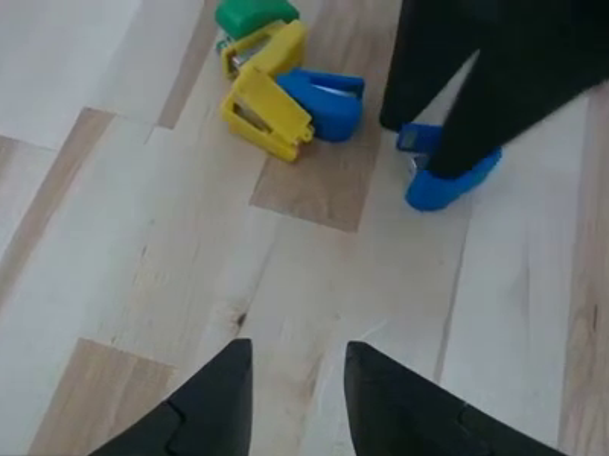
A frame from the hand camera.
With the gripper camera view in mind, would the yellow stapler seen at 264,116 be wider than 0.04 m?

no

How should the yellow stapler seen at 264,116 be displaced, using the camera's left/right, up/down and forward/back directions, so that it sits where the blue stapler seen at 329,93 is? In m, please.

0.028 m right, 0.011 m up and 0.004 m forward

